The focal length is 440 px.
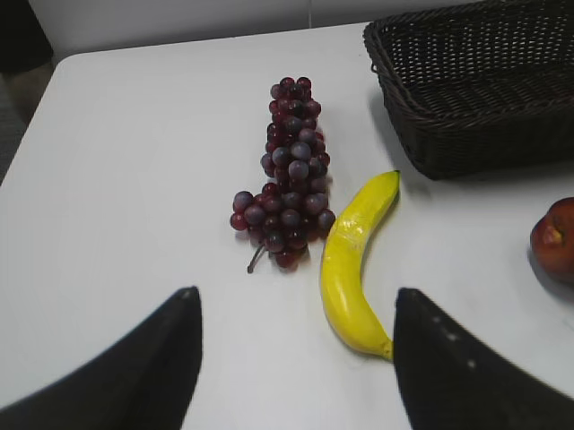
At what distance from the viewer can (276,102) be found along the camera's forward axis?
1.548ft

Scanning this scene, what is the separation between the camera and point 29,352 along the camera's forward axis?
34.9cm

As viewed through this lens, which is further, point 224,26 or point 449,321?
point 224,26

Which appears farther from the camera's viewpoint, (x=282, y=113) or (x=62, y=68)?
(x=62, y=68)

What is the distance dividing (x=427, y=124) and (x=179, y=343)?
12.26 inches

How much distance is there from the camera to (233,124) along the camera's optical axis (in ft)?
1.70

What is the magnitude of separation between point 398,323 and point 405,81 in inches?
16.98

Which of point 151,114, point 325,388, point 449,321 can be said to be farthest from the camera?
point 151,114

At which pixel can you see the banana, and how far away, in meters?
[352, 270], 0.340 meters

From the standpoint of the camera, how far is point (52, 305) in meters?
0.38

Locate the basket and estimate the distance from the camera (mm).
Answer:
(484, 81), 501 mm

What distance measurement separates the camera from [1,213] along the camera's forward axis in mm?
450

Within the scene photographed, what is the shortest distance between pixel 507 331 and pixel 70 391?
1.070ft

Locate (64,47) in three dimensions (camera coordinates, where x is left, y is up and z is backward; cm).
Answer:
(33.3, 22.8, -65.6)

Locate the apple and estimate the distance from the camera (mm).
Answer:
(556, 236), 319 mm

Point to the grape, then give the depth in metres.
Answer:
[289, 179], 0.390 metres

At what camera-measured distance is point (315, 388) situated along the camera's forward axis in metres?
0.31

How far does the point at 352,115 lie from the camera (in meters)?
0.51

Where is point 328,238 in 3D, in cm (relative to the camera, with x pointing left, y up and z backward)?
(-3.2, -3.0, -36.4)

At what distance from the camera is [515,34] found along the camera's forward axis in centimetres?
48.1

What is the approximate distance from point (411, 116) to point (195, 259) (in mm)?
225
